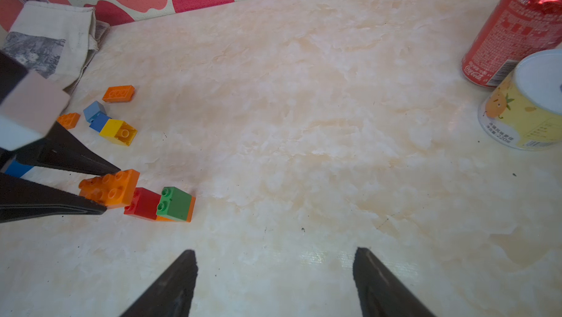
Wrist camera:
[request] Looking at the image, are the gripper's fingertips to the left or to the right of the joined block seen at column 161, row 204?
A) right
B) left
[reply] A)
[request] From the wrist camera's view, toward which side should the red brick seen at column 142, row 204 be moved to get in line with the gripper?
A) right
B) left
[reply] A)
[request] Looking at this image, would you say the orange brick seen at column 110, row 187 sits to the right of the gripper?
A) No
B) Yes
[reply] A)
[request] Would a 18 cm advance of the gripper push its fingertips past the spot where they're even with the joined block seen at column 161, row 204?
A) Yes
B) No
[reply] A)
